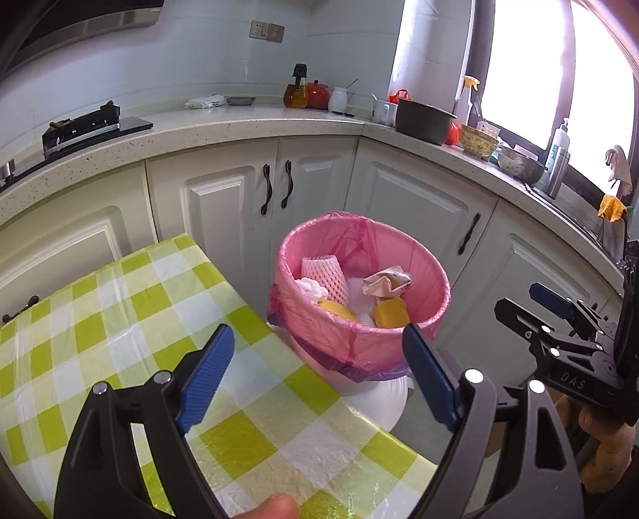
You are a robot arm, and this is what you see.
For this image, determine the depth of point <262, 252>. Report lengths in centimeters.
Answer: Point <262, 252> sits about 67.1 centimeters away.
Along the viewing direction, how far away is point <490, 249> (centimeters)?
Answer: Around 53.5 centimeters.
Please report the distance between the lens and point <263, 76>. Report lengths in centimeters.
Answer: About 85.4 centimeters.
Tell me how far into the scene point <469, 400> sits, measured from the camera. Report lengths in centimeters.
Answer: The depth is 6.1 centimeters.
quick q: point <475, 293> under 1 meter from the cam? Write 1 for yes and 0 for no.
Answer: 1
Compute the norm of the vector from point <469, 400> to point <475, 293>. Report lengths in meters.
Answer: Approximately 0.680 meters.
